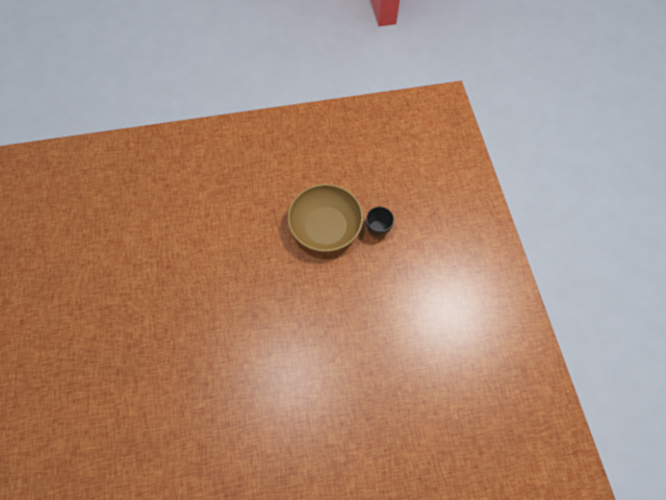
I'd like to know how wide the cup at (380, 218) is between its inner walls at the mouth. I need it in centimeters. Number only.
5
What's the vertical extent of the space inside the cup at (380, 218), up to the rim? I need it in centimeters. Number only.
4
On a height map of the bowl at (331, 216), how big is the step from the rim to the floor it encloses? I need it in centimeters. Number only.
3
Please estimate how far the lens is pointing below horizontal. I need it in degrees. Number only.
66
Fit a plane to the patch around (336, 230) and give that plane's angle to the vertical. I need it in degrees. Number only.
90
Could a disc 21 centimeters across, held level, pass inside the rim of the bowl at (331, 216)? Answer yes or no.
no
